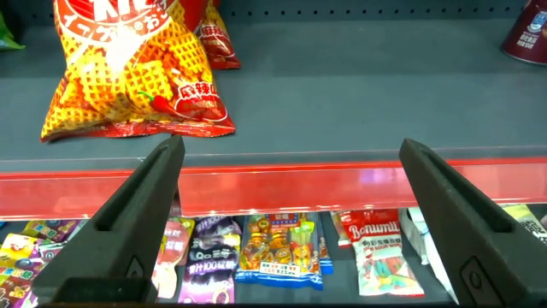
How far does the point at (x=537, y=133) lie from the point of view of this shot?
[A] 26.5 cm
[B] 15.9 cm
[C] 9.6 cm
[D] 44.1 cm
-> A
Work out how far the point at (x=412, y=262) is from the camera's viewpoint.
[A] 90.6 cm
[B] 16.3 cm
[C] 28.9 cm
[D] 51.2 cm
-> D
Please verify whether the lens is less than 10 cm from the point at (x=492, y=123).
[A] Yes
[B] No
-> B
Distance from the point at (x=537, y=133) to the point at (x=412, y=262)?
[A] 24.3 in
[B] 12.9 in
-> B
